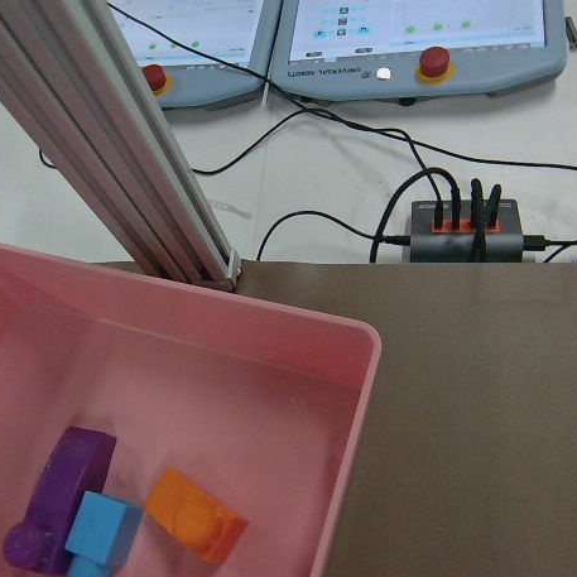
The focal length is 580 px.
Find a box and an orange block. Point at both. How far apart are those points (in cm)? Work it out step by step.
Box: at (10, 346), depth ≈ 48.4 cm
Orange block: at (190, 514), depth ≈ 34.2 cm
Difference in the image plane ≈ 18.5 cm
Depth difference = 48.4 - 34.2 = 14.2 cm
Total distance = √(difference in the image plane² + depth difference²) = √(18.5² + 14.2²) = 23.3 cm
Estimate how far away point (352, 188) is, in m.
0.600
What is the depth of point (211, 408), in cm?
42.3
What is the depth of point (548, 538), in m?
0.345
